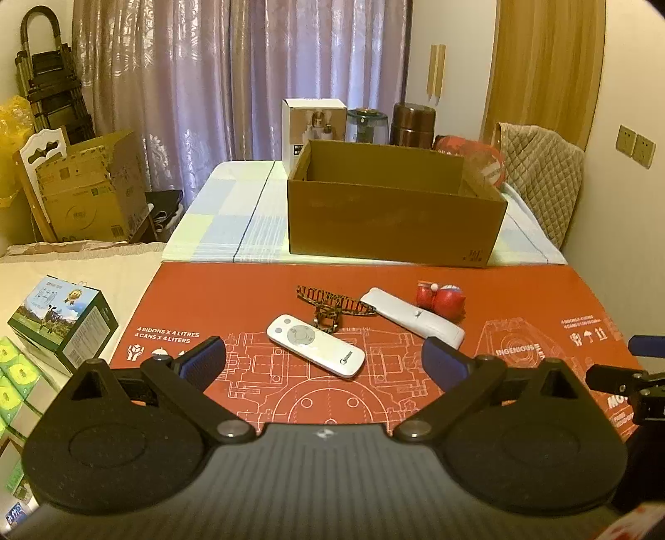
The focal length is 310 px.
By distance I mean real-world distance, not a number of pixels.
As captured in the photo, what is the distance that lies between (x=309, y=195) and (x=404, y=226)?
145 mm

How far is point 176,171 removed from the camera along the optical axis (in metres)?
1.610

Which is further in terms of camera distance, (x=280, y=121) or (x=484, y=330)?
(x=280, y=121)

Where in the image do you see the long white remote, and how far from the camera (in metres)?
(411, 316), 0.376 metres

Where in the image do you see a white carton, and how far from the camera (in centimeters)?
[314, 125], 63.8 centimeters

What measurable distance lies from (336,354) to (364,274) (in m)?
0.163

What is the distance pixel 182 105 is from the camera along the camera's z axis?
1.368 m

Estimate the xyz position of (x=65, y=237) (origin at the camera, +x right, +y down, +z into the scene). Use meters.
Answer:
(-1.094, -0.109, 0.960)

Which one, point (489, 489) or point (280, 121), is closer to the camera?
point (489, 489)

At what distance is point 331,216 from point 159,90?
4.906ft

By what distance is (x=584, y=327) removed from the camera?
0.363m

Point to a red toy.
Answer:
(441,299)

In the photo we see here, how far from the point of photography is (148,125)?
1394 millimetres

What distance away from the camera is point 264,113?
1.436 m

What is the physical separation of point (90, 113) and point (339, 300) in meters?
1.915

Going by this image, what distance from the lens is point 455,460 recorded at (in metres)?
0.047

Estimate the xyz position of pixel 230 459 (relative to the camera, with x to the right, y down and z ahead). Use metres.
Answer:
(-0.018, 0.038, 0.049)

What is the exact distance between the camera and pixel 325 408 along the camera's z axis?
28.8cm

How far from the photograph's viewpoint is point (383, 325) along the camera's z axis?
15.08 inches

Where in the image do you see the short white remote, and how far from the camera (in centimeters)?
(316, 345), 33.5 centimeters

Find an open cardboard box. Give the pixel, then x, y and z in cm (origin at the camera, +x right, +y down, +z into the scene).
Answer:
(393, 220), at (9.9, -6.3, 43.7)

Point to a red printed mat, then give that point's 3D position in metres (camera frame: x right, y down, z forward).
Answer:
(519, 299), at (0.311, 0.058, 0.422)

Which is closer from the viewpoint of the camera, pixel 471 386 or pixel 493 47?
pixel 471 386
